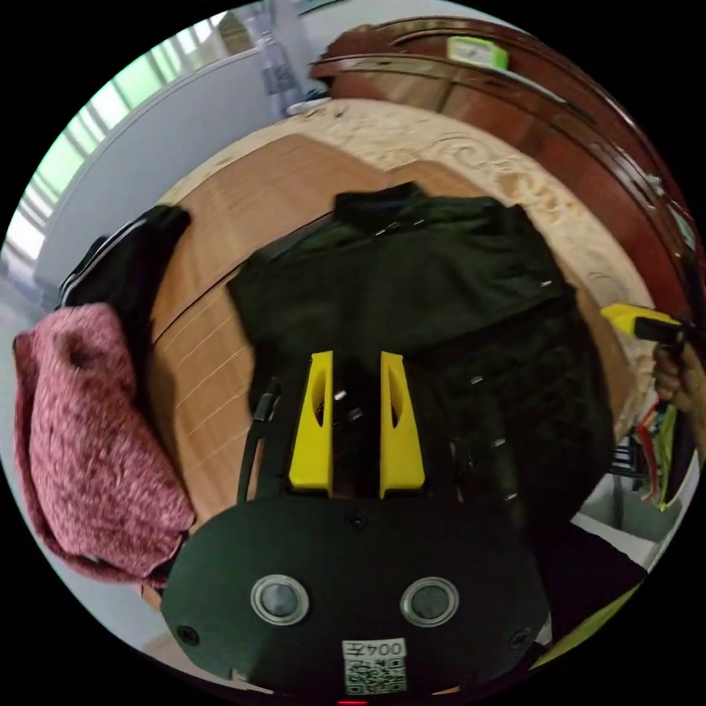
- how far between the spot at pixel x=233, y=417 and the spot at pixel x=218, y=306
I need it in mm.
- Just about 210 mm.
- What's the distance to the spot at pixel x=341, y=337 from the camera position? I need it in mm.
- Roughly 283 mm.
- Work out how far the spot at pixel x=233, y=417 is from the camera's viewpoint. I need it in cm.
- I'd estimate 29.1 cm.
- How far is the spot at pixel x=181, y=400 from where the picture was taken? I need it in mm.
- Close to 306 mm.
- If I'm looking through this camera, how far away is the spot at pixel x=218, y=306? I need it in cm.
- 33.9 cm, roughly.
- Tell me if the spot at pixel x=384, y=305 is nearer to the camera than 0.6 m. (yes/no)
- yes
